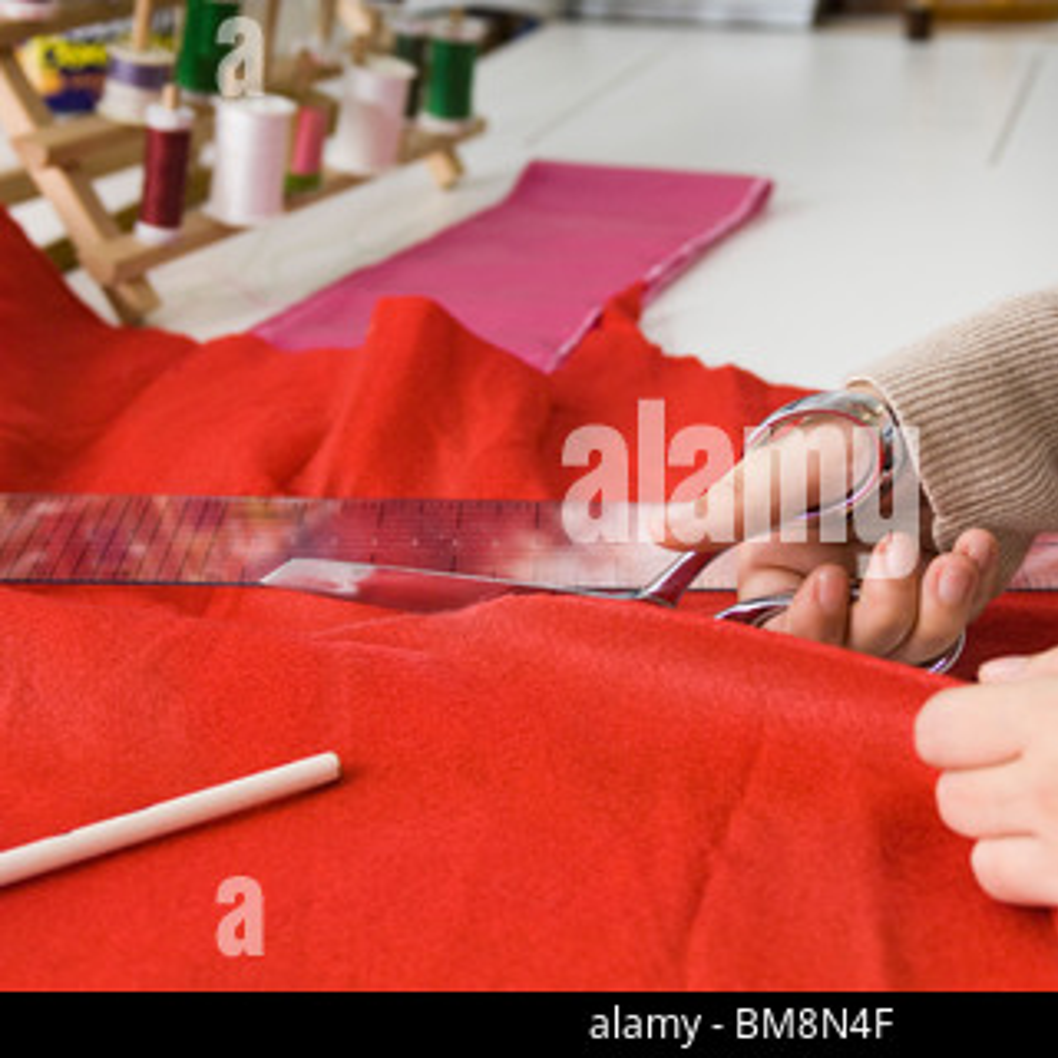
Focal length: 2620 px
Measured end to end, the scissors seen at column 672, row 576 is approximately 202 millimeters.
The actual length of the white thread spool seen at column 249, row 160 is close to 54 millimeters.
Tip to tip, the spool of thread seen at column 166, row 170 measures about 62 millimeters.
